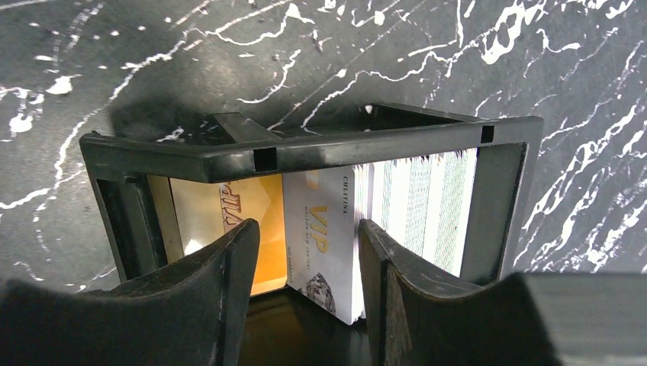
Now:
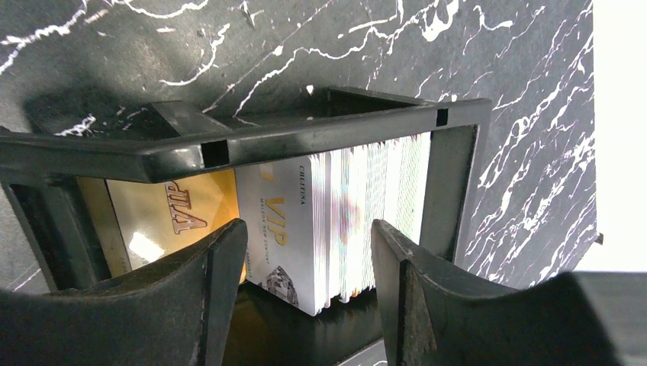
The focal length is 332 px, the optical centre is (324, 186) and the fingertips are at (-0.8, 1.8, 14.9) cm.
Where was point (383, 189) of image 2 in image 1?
[425, 204]
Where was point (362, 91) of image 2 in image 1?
[409, 107]
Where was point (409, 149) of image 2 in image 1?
[453, 165]
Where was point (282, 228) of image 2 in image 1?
[324, 236]
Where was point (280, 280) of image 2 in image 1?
[319, 286]
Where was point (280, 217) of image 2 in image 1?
[322, 225]
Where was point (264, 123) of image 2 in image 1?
[312, 134]
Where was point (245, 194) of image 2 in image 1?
[291, 201]
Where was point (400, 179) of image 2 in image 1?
[444, 195]
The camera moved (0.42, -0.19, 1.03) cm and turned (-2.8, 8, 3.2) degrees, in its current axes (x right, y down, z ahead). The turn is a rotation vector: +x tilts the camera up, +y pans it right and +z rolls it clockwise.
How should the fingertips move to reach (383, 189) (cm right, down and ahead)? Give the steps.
Same point in image 1: (425, 204)
Lens distortion: small
Corrected for the turn = (425, 204) rotated by (2.8, -8, -3.2) degrees = (376, 183)
Disparity in x = 376 - 383 = -7 px, too small to triangulate
Depth ≈ 15.2 cm
Right of the camera = (x - centre x) · depth / focal length = (383 - 324) · 15.2 / 332 = 2.7 cm
Down from the camera = (y - centre y) · depth / focal length = (189 - 186) · 15.2 / 332 = 0.1 cm
Offset = (right, down, depth) - fingertips = (2.7, 0.1, 15.2) - (-0.8, 1.8, 14.9) = (3.5, -1.7, 0.3) cm
If I closed now, would that point be between the fingertips? maybe
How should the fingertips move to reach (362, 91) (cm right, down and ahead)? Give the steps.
Same point in image 1: (409, 107)
Lens distortion: small
Corrected for the turn = (409, 107) rotated by (2.8, -8, -3.2) degrees = (357, 88)
Disparity in x = 357 - 362 = -5 px, too small to triangulate
Depth ≈ 17.9 cm
Right of the camera = (x - centre x) · depth / focal length = (362 - 324) · 17.9 / 332 = 2.0 cm
Down from the camera = (y - centre y) · depth / focal length = (91 - 186) · 17.9 / 332 = -5.1 cm
Offset = (right, down, depth) - fingertips = (2.0, -5.1, 17.9) - (-0.8, 1.8, 14.9) = (2.8, -6.9, 3.0) cm
If I closed now, would that point be between the fingertips? no
